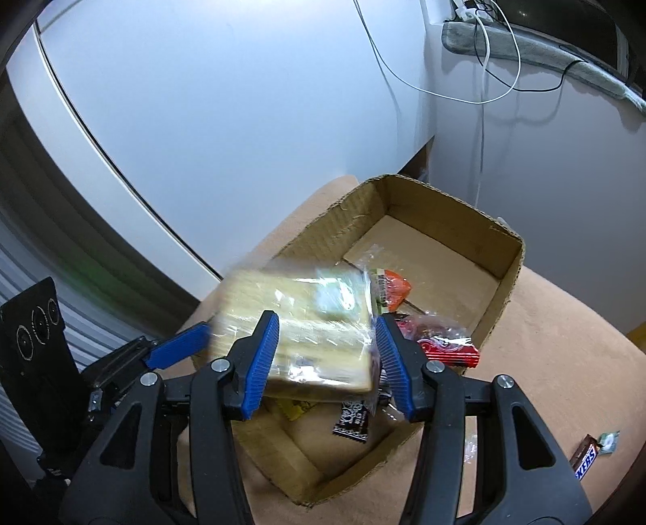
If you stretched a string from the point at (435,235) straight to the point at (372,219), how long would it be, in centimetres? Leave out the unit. 7.3
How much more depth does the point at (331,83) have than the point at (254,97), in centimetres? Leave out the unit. 5.8
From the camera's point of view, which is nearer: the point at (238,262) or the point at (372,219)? point at (372,219)
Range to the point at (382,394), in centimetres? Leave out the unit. 16.6
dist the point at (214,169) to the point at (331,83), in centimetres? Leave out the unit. 19.8
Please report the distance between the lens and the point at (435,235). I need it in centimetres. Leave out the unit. 24.1
